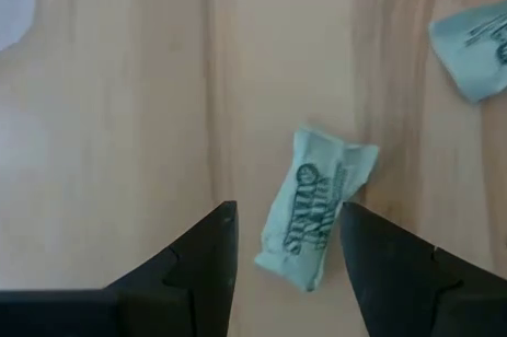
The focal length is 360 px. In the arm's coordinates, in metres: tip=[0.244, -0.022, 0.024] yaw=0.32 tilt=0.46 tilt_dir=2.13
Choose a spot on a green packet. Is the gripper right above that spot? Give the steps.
Green packet: pixel (332, 162)
Where the gripper would land: (292, 213)
Gap right in the picture ≈ 0.015 m
Gap up in the picture ≈ 0.018 m
Picture right, in the arm's axes = (cos(yaw), sin(yaw)) = (cos(0.32), sin(0.32)) = (0.949, 0.315)
Picture up, in the arm's axes = (-sin(yaw), cos(yaw)) = (-0.315, 0.949)
Move = gap right × picture right + gap up × picture up = 0.015 × (0.949, 0.315) + 0.018 × (-0.315, 0.949) = (0.009, 0.022) m
Target = tip + move = (0.244, -0.022) + (0.009, 0.022) = (0.253, 0.000) m
Length of the move = √(0.009² + 0.022²) = 0.024 m
Lined up (within 0.02 m)? 0.024 ≥ 0.02, so no
